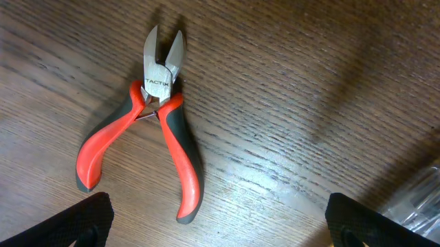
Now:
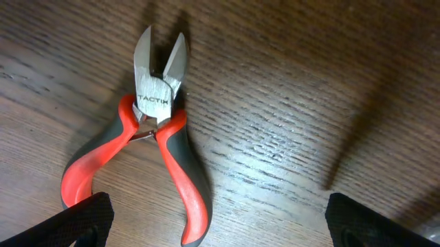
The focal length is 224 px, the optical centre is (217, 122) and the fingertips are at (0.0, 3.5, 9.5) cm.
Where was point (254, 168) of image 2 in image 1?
[240, 147]
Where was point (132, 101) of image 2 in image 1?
[140, 84]
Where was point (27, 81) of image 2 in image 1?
[58, 70]
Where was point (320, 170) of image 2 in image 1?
[295, 149]
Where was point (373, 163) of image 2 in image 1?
[338, 142]
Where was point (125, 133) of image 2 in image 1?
[133, 110]
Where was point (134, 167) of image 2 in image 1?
[138, 146]
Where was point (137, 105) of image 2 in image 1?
[144, 87]
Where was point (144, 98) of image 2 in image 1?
[150, 81]
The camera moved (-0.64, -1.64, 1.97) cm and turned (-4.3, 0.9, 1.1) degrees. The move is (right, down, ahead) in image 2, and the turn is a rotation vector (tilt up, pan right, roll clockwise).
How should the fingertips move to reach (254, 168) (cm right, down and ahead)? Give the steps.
In image 1: (240, 147)
Lens distortion: small
Without the rotation = (240, 147) rotated by (4.3, -0.9, -1.1) degrees = (237, 130)
Parallax in y = 130 − 168 = -38 px
Pixels from centre = 130 − 122 = 8 px
Depth = (focal length × move down − pixels from centre × move ahead) ÷ parallax = (224 × (-1.64) − 8 × 1.97) ÷ (-38) = (-367.36 − 15.76) ÷ (-38) = -383.12 ÷ (-38) = 10.1 cm
Right of the camera = (x − centre x) × depth ÷ focal length = (254 − 217) × 10.1 ÷ 224 = 1.7 cm
Down from the camera = (y − centre y) × depth ÷ focal length = (168 − 122) × 10.1 ÷ 224 = 2.1 cm
Offset = (right, down, depth) − fingertips = (1.7, 2.1, 10.1) − (0.0, 3.5, 9.5) = (1.7, -1.4, 0.6) cm
Is that point where the fingertips would close? maybe
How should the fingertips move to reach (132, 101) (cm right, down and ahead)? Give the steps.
In image 1: (140, 84)
Lens distortion: small
Without the rotation = (140, 84) rotated by (4.3, -0.9, -1.1) degrees = (134, 68)
Parallax in y = 68 − 101 = -33 px
Pixels from centre = 68 − 122 = -54 px
Depth = (focal length × move down − pixels from centre × move ahead) ÷ parallax = (224 × (-1.64) − (-54) × 1.97) ÷ (-33) = (-367.36 − (-106.38)) ÷ (-33) = -260.98 ÷ (-33) = 7.9 cm
Right of the camera = (x − centre x) × depth ÷ focal length = (132 − 217) × 7.9 ÷ 224 = -3.0 cm
Down from the camera = (y − centre y) × depth ÷ focal length = (101 − 122) × 7.9 ÷ 224 = -0.7 cm
Offset = (right, down, depth) − fingertips = (-3.0, -0.7, 7.9) − (0.0, 3.5, 9.5) = (-3.0, -4.2, -1.6) cm
Is that point where the fingertips would close? no
